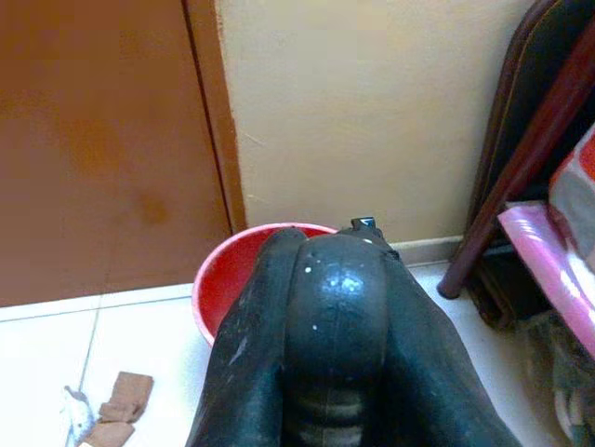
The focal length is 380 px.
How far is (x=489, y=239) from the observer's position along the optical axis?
2.388ft

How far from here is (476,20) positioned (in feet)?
1.723

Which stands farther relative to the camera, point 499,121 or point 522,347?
point 522,347

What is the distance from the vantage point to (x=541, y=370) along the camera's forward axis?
2.457ft

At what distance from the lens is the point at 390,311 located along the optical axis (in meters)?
0.064

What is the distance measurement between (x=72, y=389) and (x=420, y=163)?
31.83 inches

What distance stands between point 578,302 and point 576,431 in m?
0.274

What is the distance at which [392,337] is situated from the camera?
6.1cm

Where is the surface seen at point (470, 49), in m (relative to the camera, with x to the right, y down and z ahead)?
(0.256, -0.246, 0.556)

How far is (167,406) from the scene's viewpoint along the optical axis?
729 mm

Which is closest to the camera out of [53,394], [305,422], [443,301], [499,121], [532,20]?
[305,422]

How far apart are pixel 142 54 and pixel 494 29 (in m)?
0.489

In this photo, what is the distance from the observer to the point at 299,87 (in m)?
0.566

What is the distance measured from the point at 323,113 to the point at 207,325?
371mm

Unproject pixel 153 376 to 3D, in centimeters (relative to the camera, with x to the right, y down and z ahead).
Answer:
(-29.0, 32.3, 76.3)

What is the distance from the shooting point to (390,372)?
0.060m

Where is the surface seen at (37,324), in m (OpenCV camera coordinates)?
(-0.576, 0.238, 0.837)

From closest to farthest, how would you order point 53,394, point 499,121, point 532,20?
point 532,20 < point 499,121 < point 53,394

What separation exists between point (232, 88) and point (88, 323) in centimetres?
62.7

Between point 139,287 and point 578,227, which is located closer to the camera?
point 578,227

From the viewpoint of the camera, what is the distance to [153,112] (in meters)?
0.562

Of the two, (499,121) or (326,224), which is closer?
(499,121)

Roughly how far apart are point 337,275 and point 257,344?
17 mm
